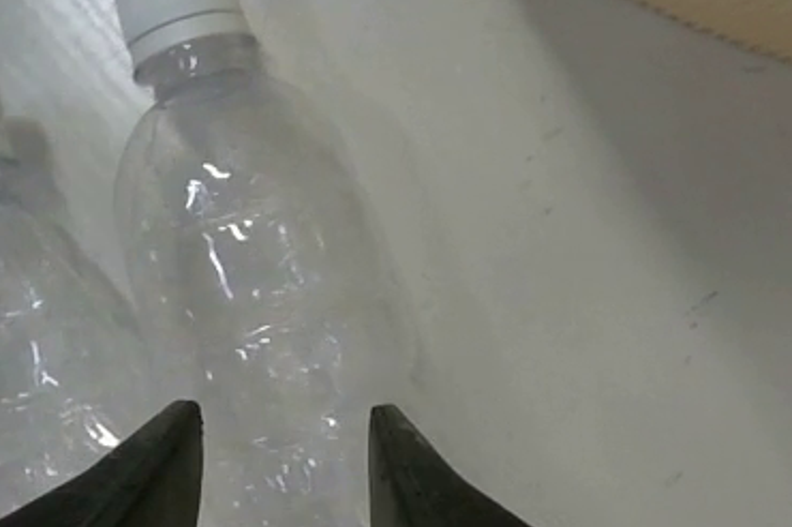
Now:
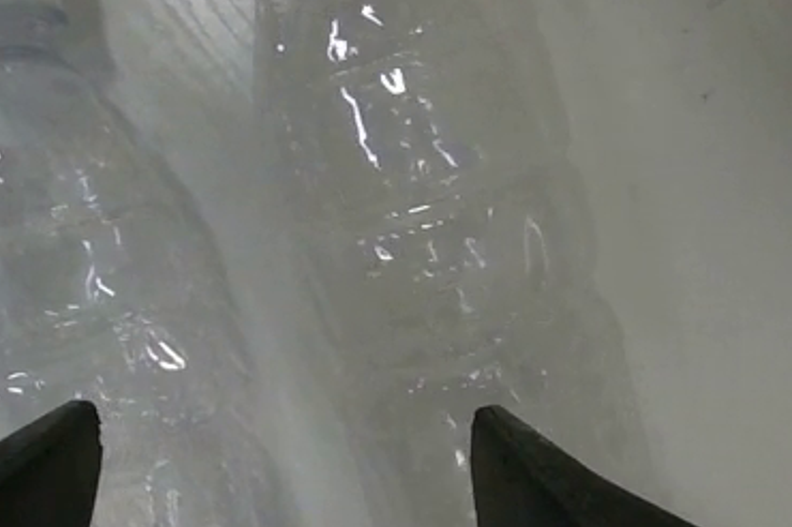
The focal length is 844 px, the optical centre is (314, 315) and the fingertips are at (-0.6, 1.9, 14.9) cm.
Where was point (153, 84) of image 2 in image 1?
[88, 212]
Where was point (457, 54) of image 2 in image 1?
[291, 209]
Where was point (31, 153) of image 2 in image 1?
out of view
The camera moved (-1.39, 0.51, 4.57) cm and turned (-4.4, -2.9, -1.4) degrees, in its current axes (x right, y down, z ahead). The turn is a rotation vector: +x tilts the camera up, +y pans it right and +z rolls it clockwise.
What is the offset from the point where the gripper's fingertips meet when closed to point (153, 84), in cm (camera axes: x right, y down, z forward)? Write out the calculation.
Same point in image 1: (88, 212)
Lens distortion: small
Corrected for the turn = (88, 212) rotated by (4.4, 2.9, 1.4) degrees = (134, 142)
Shift in y = 142 − 84 = 58 px
Pixels from centre = 142 − 315 = -173 px
Depth = (focal length × move down − pixels from centre × move ahead) ÷ shift = (844 × 0.51 − (-173) × 4.57) ÷ 58 = (430.44 − (-790.61)) ÷ 58 = 1221.05 ÷ 58 = 21.1 cm
Right of the camera = (x − centre x) × depth ÷ focal length = (153 − 314) × 21.1 ÷ 844 = -4.0 cm
Down from the camera = (y − centre y) × depth ÷ focal length = (84 − 315) × 21.1 ÷ 844 = -5.8 cm
Offset = (right, down, depth) − fingertips = (-4.0, -5.8, 21.1) − (-0.6, 1.9, 14.9) = (-3.4, -7.7, 6.2) cm
If I closed now, would that point be between the fingertips? no
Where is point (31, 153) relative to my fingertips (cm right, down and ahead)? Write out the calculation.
Same point in image 1: out of view, so can't triangulate
Estimated depth ≈ 20.5 cm
Right of the camera = (x − centre x) × depth ÷ focal length = (31 − 314) × 20.5 ÷ 844 = -6.9 cm
Down from the camera = (y − centre y) × depth ÷ focal length = (153 − 315) × 20.5 ÷ 844 = -3.9 cm
Offset = (right, down, depth) − fingertips = (-6.9, -3.9, 20.5) − (-0.6, 1.9, 14.9) = (-6.3, -5.8, 5.6) cm
If I closed now, would that point be between the fingertips? no
